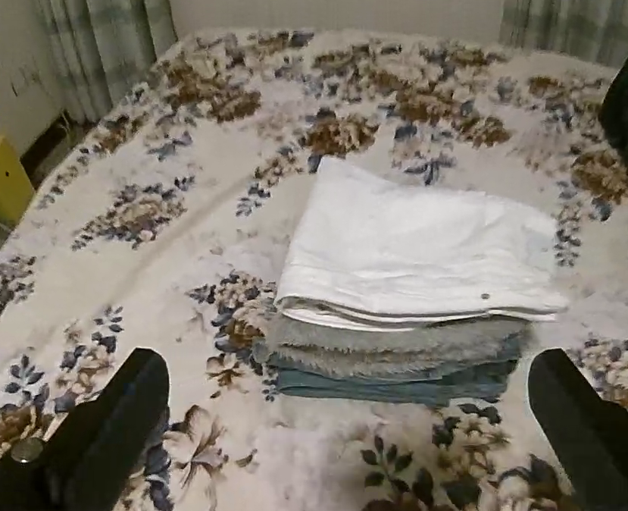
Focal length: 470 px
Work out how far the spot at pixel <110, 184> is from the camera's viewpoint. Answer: 92.6 cm
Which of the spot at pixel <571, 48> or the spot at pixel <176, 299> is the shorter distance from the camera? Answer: The spot at pixel <176, 299>
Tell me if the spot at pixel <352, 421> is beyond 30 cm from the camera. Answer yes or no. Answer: Yes
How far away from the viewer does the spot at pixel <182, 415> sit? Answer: 58.6 cm
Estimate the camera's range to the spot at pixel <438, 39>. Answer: 129.0 cm
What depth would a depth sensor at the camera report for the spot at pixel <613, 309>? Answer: 64.3 cm
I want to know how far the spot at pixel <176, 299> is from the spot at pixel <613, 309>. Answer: 70.7 cm
